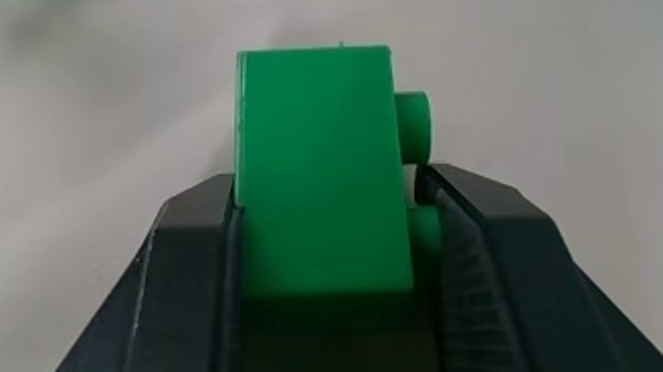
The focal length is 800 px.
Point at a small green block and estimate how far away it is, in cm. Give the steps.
Pixel: (318, 178)
Endpoints: (332, 49), (332, 326)
Size in pixels = 326 - 49 = 277 px
Actual size ≈ 3.2 cm
Depth = focal length * actual size / size in pixels = 800 * 3.2 / 277 = 9.2 cm
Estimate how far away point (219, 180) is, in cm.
9.4
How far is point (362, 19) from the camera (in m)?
0.13
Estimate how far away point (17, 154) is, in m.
0.12
